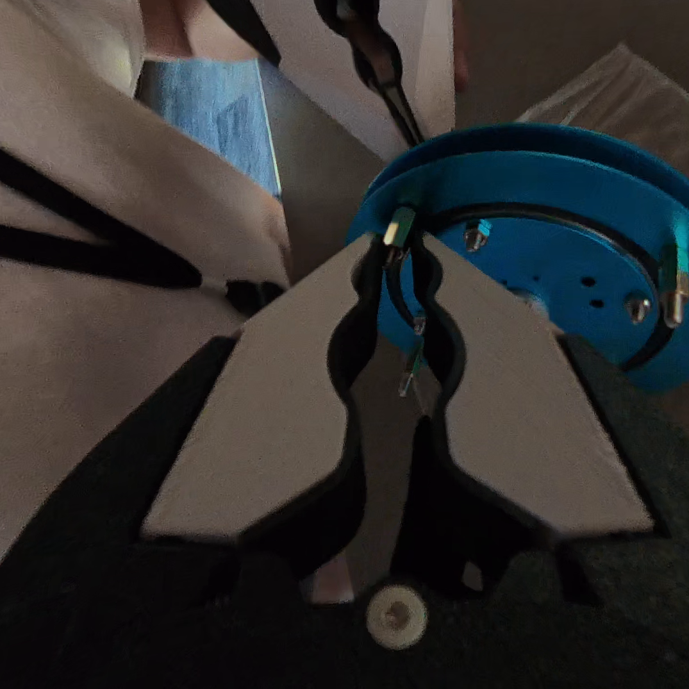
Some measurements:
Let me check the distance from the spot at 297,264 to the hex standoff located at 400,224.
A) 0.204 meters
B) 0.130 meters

A) 0.204 meters

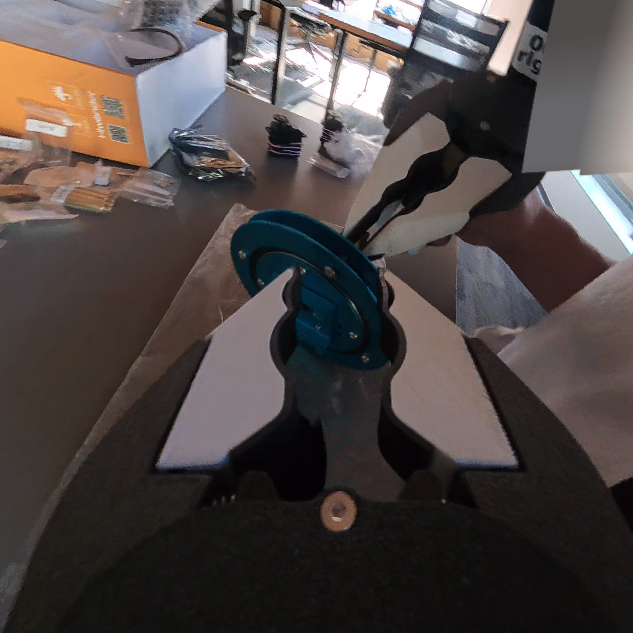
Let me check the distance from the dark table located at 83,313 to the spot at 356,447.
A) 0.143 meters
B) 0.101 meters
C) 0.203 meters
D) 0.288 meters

C) 0.203 meters

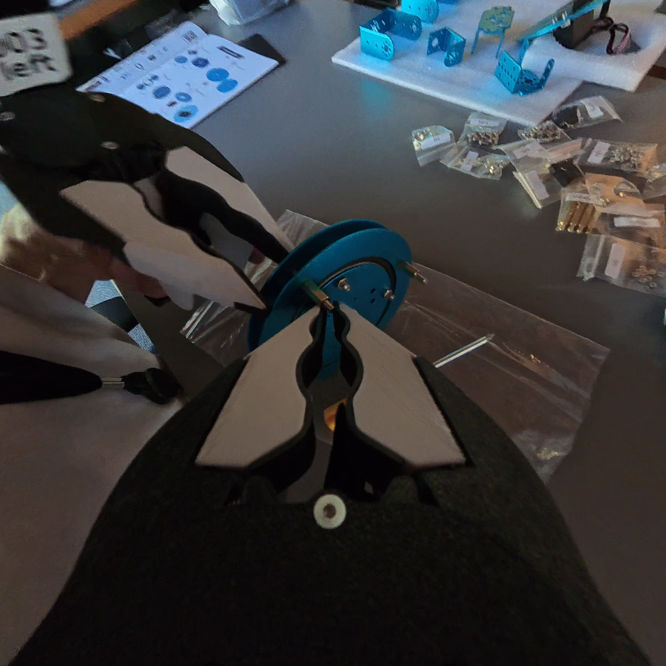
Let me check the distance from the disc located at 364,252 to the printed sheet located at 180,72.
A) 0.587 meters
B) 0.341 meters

A) 0.587 meters

